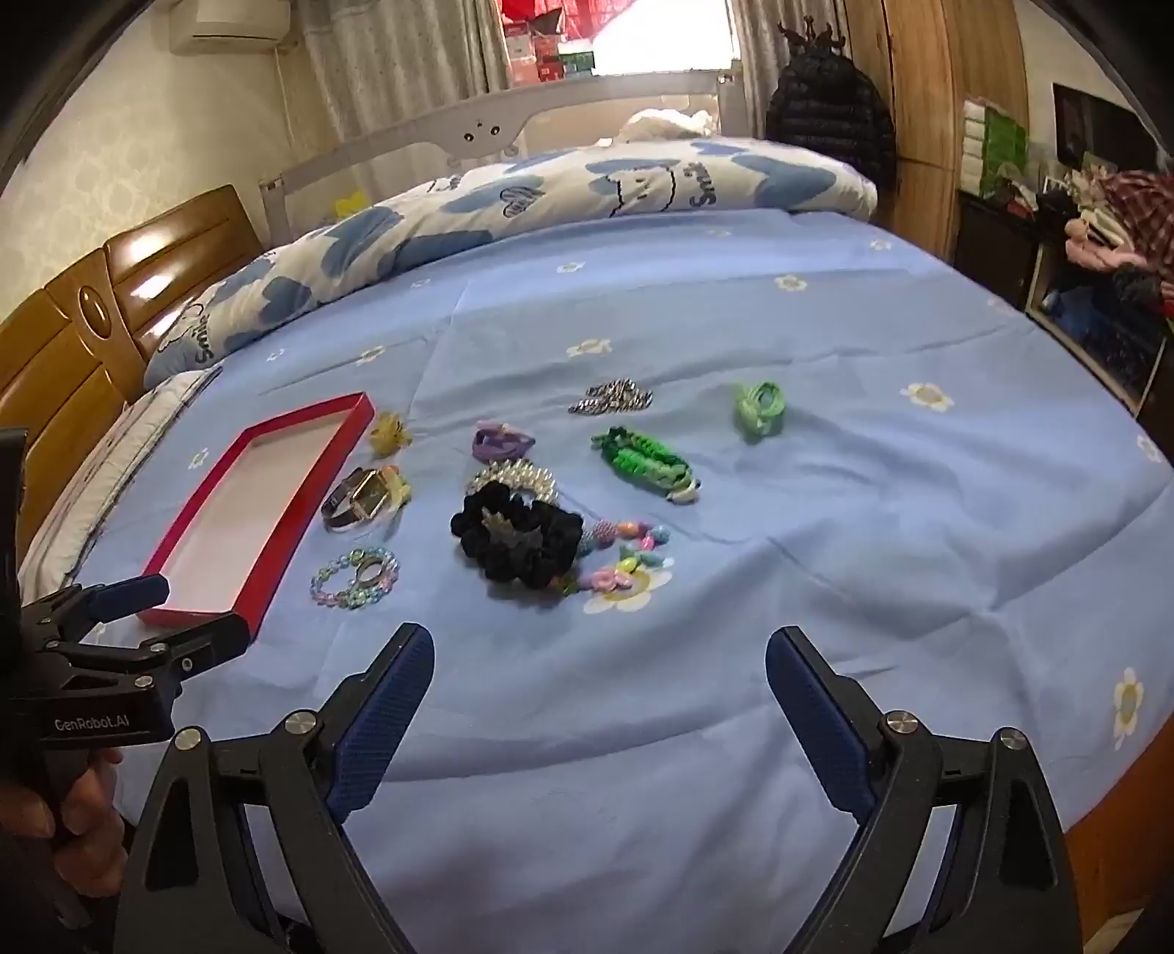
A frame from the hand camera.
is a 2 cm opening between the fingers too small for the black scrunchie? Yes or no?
Yes
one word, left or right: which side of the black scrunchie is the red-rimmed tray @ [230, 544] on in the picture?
left
